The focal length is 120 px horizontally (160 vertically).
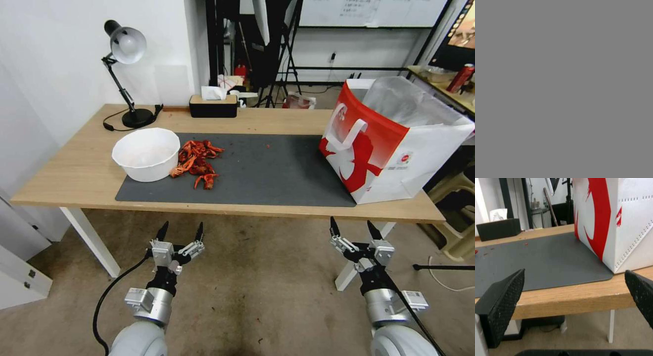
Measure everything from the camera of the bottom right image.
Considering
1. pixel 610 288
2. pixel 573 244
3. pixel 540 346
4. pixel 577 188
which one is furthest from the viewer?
pixel 540 346

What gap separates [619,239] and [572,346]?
0.984 metres

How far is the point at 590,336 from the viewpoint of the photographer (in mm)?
1065

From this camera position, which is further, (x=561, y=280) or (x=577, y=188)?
(x=577, y=188)

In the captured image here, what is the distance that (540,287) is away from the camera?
22.3 cm

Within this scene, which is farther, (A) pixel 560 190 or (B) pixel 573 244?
(A) pixel 560 190

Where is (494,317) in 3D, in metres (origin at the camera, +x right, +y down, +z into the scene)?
(-0.042, 0.023, 0.073)

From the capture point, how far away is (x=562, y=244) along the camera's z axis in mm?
437

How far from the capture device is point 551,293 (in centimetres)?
20.5

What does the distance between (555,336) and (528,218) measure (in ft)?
3.345

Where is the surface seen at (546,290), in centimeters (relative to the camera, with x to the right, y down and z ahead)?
(-3.0, 3.2, 21.5)

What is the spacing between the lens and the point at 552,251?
15.28 inches

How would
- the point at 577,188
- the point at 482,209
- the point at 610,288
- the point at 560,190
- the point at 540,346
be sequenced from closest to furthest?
1. the point at 610,288
2. the point at 577,188
3. the point at 482,209
4. the point at 540,346
5. the point at 560,190

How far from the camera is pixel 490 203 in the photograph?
2.803ft

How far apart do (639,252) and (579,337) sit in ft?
3.250

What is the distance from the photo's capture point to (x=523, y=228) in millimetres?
1294

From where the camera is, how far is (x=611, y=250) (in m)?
0.213

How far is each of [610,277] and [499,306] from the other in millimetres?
187

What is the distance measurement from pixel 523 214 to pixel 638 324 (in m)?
1.411

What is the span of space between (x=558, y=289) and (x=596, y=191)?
16.1 centimetres

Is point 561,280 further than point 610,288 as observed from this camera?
Yes

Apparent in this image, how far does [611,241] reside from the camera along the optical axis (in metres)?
0.211

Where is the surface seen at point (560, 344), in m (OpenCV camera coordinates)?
(-0.028, 0.504, 1.040)
